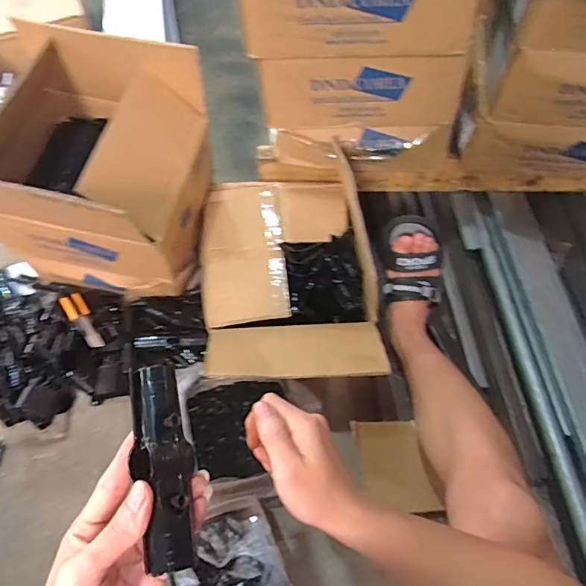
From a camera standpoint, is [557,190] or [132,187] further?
[557,190]

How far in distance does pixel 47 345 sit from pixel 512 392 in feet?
2.680

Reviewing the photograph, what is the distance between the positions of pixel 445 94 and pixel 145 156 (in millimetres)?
472

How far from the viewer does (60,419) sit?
815mm

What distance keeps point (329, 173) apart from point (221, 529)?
635 millimetres

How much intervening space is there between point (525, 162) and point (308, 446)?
73.1cm

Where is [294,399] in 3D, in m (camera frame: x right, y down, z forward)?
(0.003, 0.177, 0.785)

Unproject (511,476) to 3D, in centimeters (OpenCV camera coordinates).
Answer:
(23.9, 20.2, 51.6)

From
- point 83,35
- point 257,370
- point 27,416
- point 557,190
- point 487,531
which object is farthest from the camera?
point 557,190

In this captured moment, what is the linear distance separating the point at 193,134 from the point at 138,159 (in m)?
0.129

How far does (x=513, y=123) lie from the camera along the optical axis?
77.9cm

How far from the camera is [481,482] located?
0.510 metres

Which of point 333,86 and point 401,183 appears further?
point 401,183

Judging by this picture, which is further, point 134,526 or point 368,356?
point 368,356

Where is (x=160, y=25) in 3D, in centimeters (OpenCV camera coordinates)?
(-29.7, -60.0, 105.5)

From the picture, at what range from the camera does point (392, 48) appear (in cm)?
65.4

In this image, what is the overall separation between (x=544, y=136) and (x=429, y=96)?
0.218m

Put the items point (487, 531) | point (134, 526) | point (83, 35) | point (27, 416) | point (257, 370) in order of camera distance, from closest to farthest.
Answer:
1. point (134, 526)
2. point (487, 531)
3. point (257, 370)
4. point (83, 35)
5. point (27, 416)

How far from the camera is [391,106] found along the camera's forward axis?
751 millimetres

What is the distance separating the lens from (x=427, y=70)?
0.688 meters

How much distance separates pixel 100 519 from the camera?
318 millimetres

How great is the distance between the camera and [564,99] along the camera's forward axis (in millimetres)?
714

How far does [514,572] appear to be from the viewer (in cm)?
39.1
